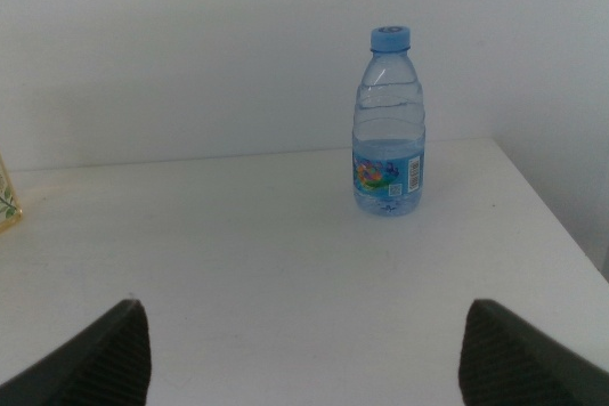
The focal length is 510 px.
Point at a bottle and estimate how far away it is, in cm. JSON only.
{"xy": [388, 132], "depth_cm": 45.2}
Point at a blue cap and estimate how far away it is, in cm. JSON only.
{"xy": [390, 37], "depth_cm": 42.7}
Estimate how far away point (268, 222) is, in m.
0.498
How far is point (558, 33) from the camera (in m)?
0.560
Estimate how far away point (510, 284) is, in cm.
38.6
